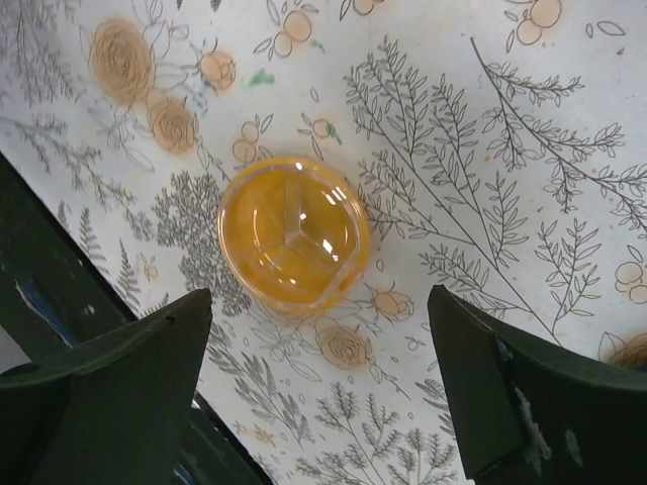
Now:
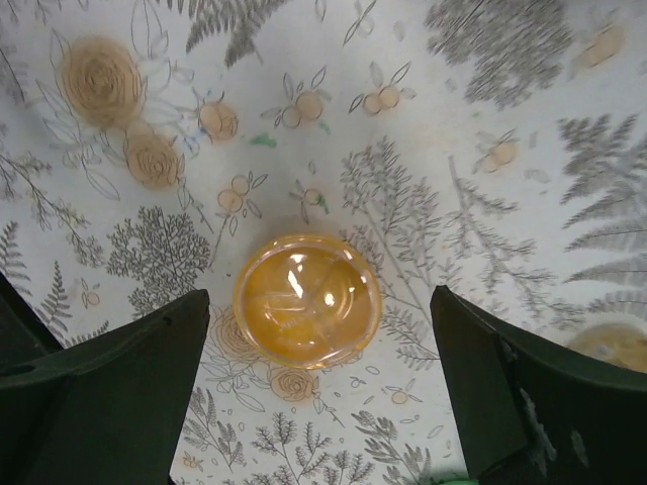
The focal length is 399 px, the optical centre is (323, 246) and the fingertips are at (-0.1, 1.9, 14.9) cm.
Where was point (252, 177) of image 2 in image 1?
[259, 121]
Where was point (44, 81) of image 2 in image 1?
[82, 74]
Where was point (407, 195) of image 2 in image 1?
[427, 102]
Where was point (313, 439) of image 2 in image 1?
[379, 413]
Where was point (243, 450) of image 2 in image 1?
[308, 424]
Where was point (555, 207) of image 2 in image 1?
[642, 70]
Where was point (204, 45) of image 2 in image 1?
out of view
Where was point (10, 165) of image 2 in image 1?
[74, 157]
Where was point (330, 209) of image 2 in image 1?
[342, 139]
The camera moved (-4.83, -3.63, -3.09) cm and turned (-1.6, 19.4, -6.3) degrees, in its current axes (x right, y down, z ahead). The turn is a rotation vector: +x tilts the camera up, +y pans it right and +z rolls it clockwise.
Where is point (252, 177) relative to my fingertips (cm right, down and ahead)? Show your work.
Same point in image 1: (259, 121)
Lens distortion: small
Corrected for the turn = (259, 121) rotated by (1.6, -19.4, 6.3) degrees = (123, 78)
Shift in x = 123 - 252 = -129 px
Pixels from centre = 123 - 323 = -200 px
Depth = (focal length · move right - pixels from centre · move ahead) / shift = (399 · (-4.83) - (-200) · (-3.09)) / (-129) = (-1927.17 - 618) / (-129) = -2545.17 / (-129) = 19.7 cm
Right of the camera = (x - centre x) · depth / focal length = (252 - 323) · 19.7 / 399 = -3.5 cm
Down from the camera = (y - centre y) · depth / focal length = (177 - 246) · 19.7 / 399 = -3.4 cm
Offset = (right, down, depth) - fingertips = (-3.5, -3.4, 19.7) - (-0.1, 1.9, 14.9) = (-3.4, -5.3, 4.8) cm
Between the fingers? no
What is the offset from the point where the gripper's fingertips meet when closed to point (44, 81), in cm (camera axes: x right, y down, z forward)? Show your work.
Same point in image 1: (82, 74)
Lens distortion: small
Corrected for the turn = (82, 74) rotated by (1.6, -19.4, 6.3) degrees = (-135, -44)
Shift in x = -135 - 44 = -179 px
Pixels from centre = -135 - 323 = -458 px
Depth = (focal length · move right - pixels from centre · move ahead) / shift = (399 · (-4.83) - (-458) · (-3.09)) / (-179) = (-1927.17 - 1415.22) / (-179) = -3342.39 / (-179) = 18.7 cm
Right of the camera ≈ -13.3 cm
Down from the camera ≈ -7.9 cm
Offset = (right, down, depth) - fingertips = (-13.3, -7.9, 18.7) - (-0.1, 1.9, 14.9) = (-13.2, -9.8, 3.8) cm
Between the fingers? no
